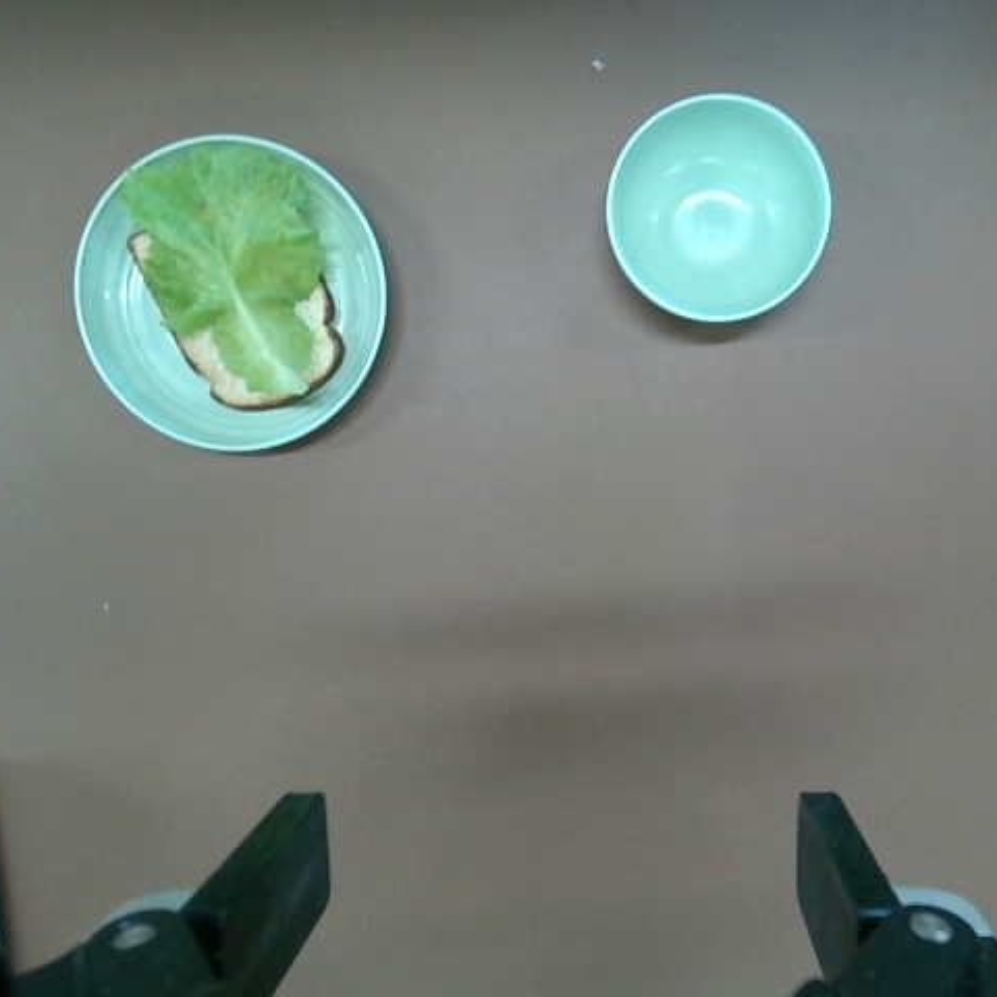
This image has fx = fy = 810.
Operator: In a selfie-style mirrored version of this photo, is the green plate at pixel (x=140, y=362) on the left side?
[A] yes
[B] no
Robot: [B] no
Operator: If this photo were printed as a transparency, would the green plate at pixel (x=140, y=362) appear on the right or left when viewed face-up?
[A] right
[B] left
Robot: [B] left
